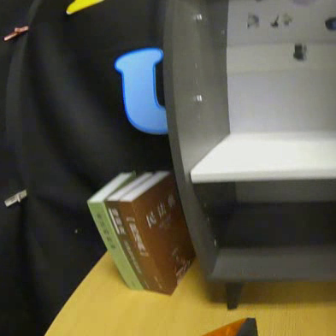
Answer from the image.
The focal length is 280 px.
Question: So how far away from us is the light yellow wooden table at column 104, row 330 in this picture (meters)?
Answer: approximately 0.405 m

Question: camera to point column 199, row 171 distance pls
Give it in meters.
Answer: approximately 0.324 m

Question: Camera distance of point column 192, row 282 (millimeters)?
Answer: approximately 469 mm

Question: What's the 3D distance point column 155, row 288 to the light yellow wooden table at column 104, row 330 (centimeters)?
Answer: approximately 13.5 cm

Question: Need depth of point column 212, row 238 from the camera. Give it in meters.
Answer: approximately 0.373 m

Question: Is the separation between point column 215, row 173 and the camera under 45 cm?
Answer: yes

